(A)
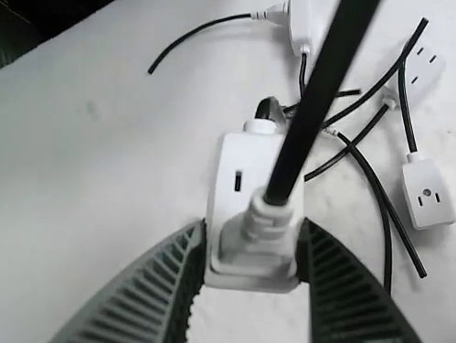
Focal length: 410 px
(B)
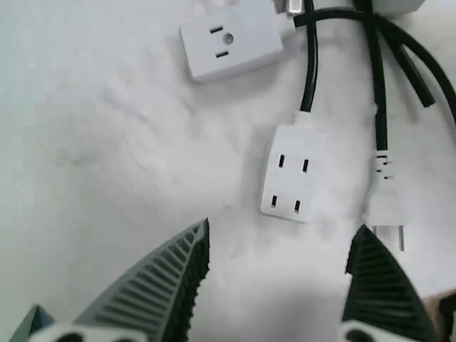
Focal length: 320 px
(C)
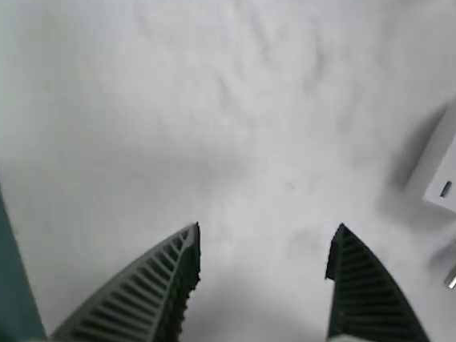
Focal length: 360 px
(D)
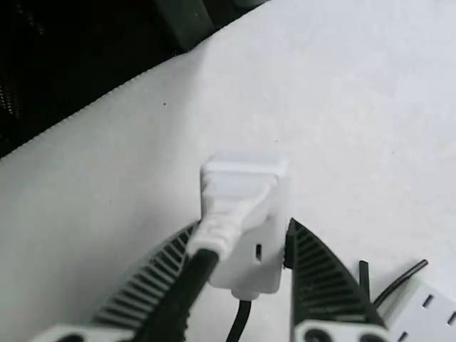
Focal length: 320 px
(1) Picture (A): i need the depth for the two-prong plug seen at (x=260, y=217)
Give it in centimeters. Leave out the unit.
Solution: 10.0
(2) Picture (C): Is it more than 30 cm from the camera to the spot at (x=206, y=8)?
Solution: no
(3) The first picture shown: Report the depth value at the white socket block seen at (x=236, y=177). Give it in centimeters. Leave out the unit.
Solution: 12.3
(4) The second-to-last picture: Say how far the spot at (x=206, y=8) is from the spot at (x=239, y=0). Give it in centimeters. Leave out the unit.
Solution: 1.7
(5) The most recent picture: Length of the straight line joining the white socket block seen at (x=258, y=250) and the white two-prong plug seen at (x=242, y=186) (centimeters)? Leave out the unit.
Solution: 2.6
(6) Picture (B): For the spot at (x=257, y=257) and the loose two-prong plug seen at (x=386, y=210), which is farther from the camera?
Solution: spot at (x=257, y=257)
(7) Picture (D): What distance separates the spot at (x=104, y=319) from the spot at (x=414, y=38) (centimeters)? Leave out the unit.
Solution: 26.1
